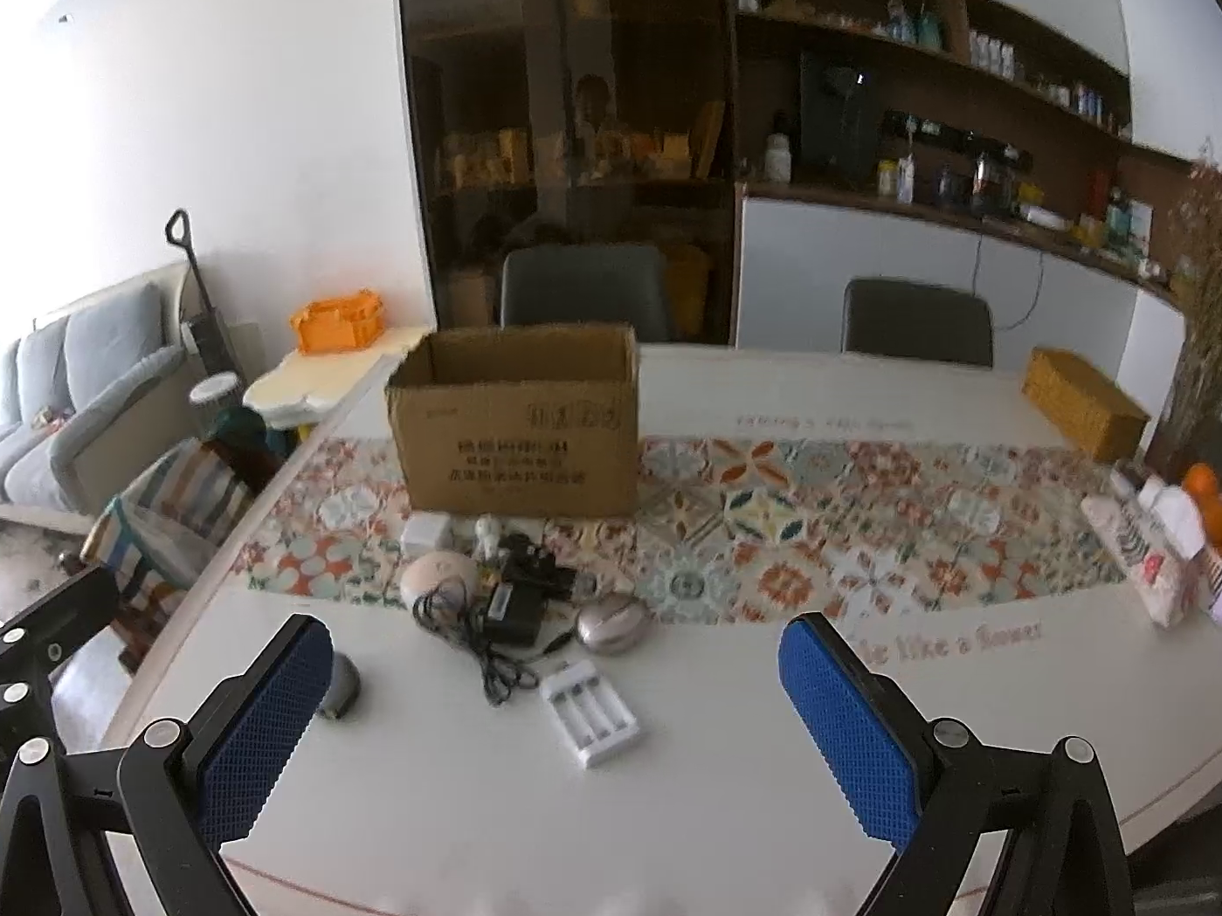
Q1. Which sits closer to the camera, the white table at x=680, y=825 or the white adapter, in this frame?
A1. Pretty sure it's the white table.

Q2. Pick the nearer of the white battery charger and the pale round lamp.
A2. The white battery charger is closer.

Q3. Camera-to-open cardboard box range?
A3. 47.8 cm from the camera.

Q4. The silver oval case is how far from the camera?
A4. 39.4 cm from the camera.

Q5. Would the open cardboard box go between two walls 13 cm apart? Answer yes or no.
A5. No

